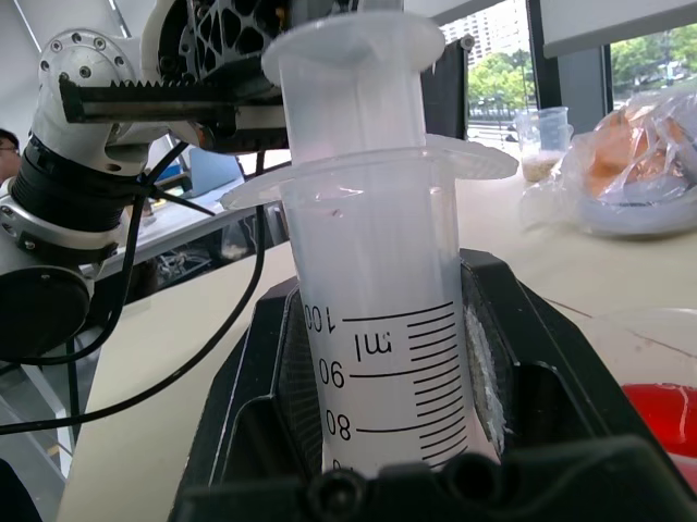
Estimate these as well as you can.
Please tell me the depth of the spot at (381, 446) as seen from the camera. (in m) Roughly 0.079 m from the viewpoint.
How much extra distance from the camera does the spot at (54, 272) have compared with the spot at (404, 308)? (in m) About 0.173 m further away.
Guess how far the spot at (93, 213) is from the lens. (in m) The camera is 0.241 m from the spot at (93, 213).
What's the 3D distance the spot at (243, 90) to the spot at (291, 321)? (in m) Straight line: 0.069 m.
What is the depth value of the spot at (243, 90)? (in m) Depth: 0.114 m.
Looking from the camera, how much further away is the spot at (614, 210) than the spot at (291, 321)? (in m) Approximately 0.335 m.
